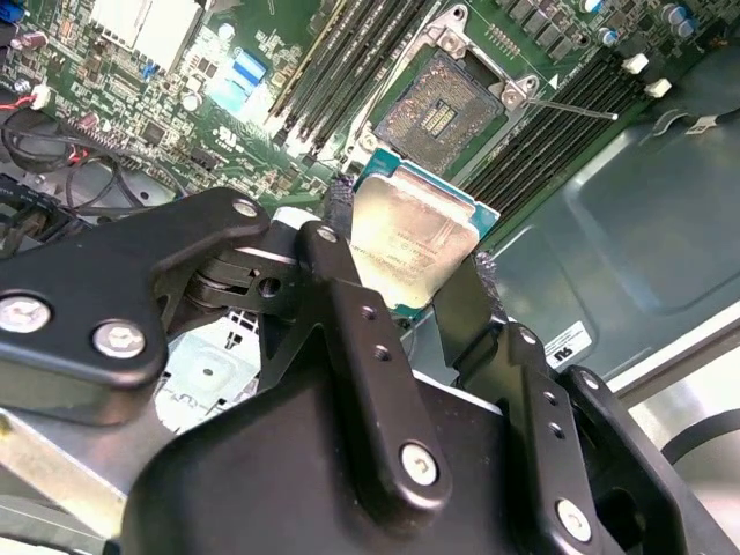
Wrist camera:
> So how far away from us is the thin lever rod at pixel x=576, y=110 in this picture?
Approximately 10.2 inches.
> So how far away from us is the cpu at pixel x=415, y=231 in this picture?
Approximately 5.7 inches.
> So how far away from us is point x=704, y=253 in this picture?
Approximately 7.5 inches.
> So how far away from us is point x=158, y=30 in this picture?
Approximately 9.4 inches.
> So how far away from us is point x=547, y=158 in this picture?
Approximately 10.9 inches.
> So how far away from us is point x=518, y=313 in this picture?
Approximately 10.4 inches.
